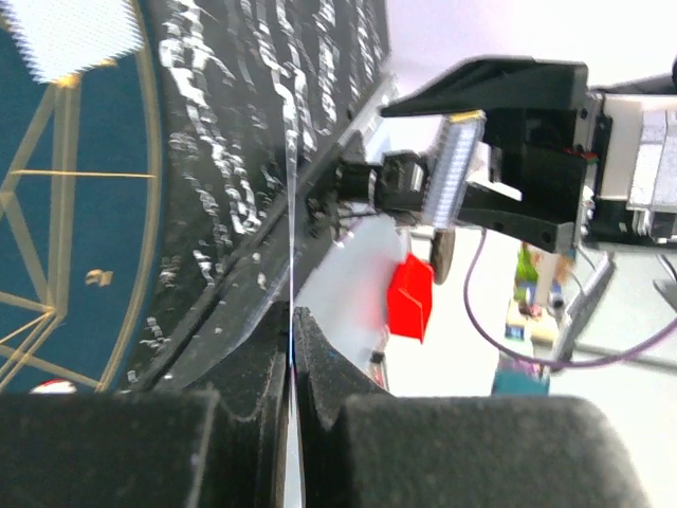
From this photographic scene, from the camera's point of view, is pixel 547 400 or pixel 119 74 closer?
pixel 547 400

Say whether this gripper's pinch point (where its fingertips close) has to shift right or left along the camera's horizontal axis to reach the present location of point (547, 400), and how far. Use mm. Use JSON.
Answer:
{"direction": "right", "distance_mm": 31}

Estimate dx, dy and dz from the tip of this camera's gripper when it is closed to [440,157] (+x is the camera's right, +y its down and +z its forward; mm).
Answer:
(76, -77, 131)

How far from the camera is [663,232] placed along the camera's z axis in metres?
0.24

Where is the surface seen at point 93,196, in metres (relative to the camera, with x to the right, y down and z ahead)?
(-0.173, -0.041, 0.309)

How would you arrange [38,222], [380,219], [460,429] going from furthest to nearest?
[380,219], [38,222], [460,429]

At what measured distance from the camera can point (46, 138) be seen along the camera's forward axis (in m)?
0.27

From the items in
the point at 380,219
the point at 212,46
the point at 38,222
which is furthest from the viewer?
the point at 380,219

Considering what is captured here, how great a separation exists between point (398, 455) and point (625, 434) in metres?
3.15

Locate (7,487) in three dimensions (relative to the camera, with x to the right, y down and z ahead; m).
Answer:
(-0.021, 0.015, 0.027)

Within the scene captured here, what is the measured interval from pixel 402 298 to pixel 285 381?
94.9 cm

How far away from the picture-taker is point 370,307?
945 millimetres

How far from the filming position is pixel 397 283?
1030 mm

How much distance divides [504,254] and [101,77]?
3.06 meters

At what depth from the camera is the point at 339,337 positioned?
2.652 ft

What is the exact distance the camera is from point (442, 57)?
0.82m

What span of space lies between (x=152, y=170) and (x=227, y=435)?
35.6 cm

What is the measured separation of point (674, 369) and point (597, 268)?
8.318ft

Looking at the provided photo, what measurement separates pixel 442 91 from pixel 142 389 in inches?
13.47

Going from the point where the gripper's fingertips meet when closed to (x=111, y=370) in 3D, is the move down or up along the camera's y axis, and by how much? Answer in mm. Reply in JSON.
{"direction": "down", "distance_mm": 73}

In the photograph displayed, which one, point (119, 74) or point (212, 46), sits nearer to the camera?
point (119, 74)

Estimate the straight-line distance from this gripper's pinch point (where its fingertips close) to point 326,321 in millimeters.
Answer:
600

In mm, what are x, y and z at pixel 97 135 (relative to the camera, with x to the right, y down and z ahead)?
(-168, -82, 305)

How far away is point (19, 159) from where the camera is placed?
0.26m

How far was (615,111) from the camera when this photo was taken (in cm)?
26.4

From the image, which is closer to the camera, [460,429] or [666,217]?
[460,429]

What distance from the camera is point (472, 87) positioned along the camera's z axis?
0.29m
